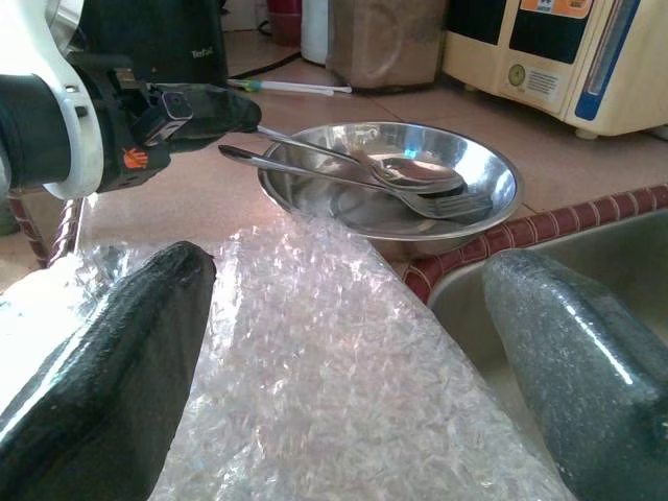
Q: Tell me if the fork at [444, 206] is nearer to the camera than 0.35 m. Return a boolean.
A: True
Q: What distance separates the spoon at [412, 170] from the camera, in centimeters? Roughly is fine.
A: 30 cm.
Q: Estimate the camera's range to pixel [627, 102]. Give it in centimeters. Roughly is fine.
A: 33 cm.
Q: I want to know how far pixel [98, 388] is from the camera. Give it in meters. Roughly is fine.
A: 0.06 m.
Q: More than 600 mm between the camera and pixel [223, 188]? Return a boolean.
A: False
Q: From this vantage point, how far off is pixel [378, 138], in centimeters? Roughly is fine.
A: 32 cm.
